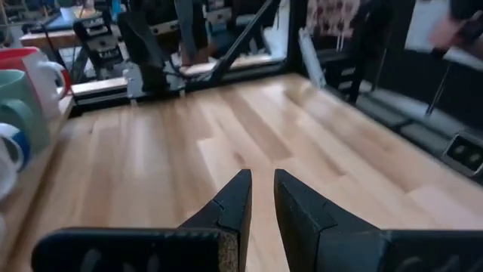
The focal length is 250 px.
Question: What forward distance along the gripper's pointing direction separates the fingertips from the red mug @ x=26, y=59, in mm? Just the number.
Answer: 272

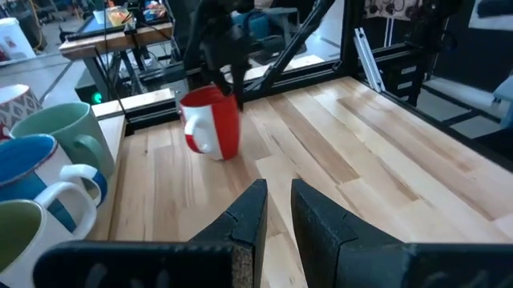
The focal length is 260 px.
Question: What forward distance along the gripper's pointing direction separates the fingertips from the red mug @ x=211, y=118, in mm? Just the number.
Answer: 278

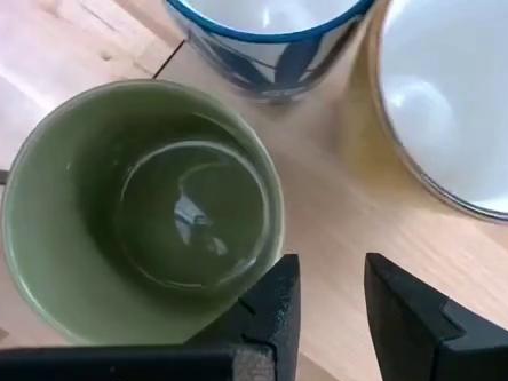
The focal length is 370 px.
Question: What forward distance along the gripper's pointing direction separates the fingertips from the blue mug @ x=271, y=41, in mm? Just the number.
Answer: 24

